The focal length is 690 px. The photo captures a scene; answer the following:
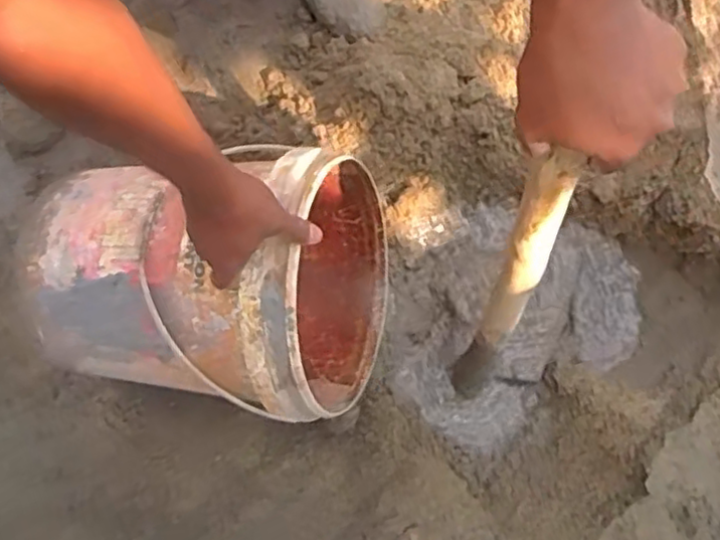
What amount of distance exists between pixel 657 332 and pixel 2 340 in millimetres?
952

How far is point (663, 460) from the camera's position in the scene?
89.4 centimetres

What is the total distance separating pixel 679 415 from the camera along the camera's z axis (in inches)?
35.74

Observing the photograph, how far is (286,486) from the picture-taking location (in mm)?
893

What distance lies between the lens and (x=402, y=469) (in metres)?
0.892

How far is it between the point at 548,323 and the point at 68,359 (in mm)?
645

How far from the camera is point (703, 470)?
0.938 m

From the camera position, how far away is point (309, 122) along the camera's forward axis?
101.8 cm

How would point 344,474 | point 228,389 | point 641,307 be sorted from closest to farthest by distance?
point 228,389 → point 344,474 → point 641,307

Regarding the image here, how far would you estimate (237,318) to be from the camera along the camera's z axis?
68.7 centimetres

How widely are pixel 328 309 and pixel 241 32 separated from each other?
51.1 cm

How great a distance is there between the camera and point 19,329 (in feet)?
3.383

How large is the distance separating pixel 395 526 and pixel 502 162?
50.9cm

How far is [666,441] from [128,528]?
73.1cm

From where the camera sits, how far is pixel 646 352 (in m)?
0.979

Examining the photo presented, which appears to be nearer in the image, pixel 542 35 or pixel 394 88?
pixel 542 35

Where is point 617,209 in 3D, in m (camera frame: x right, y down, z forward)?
(0.363, -0.085, 0.969)

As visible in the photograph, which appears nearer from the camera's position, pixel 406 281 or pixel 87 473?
pixel 87 473

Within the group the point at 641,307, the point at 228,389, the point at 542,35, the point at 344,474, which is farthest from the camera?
the point at 641,307

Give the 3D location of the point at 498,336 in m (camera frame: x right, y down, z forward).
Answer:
(0.154, 0.074, 0.769)

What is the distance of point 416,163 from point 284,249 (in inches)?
14.72

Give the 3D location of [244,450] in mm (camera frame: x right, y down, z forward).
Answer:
(-151, 236, 914)
